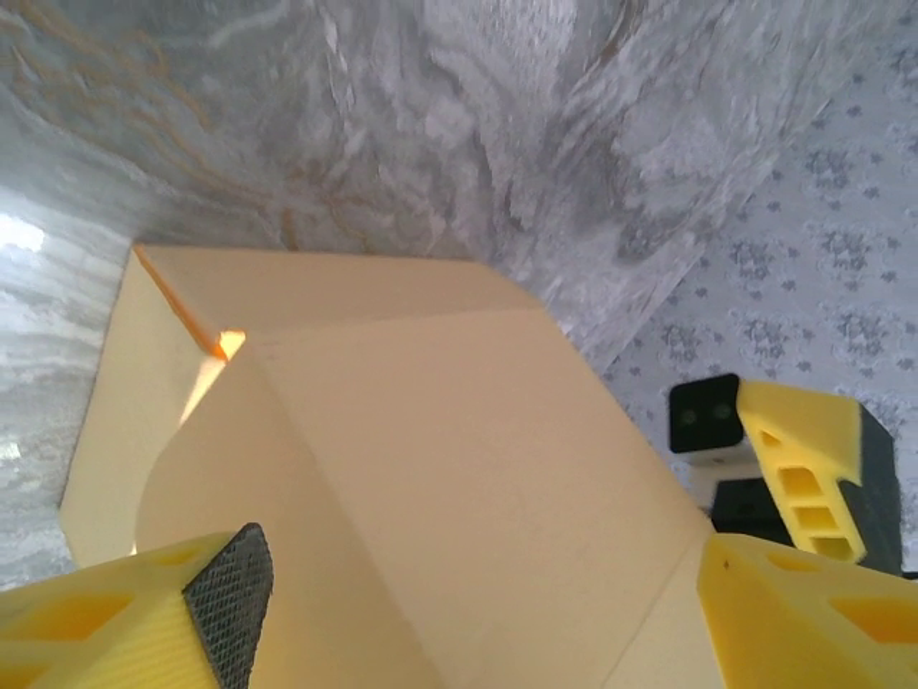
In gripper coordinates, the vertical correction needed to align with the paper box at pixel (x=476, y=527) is 0.9 inches down.
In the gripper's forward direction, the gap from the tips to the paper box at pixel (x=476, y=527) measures 1.2 inches.
